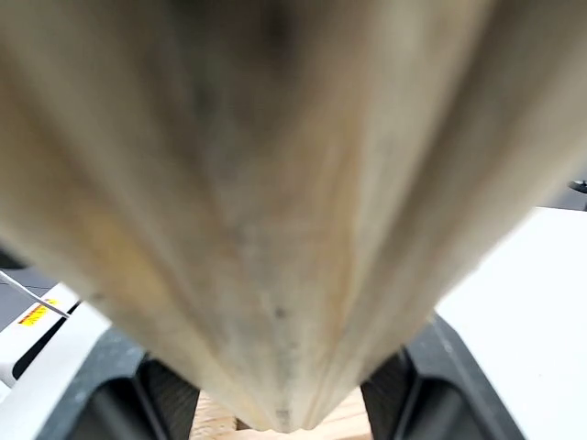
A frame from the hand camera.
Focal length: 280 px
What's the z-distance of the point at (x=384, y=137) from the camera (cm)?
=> 5.6
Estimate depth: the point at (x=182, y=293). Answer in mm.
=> 63
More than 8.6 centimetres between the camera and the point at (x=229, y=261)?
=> no
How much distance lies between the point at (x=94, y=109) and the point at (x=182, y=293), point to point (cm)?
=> 4.3
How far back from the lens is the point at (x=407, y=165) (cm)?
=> 5.8
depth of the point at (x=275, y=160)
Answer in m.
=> 0.056
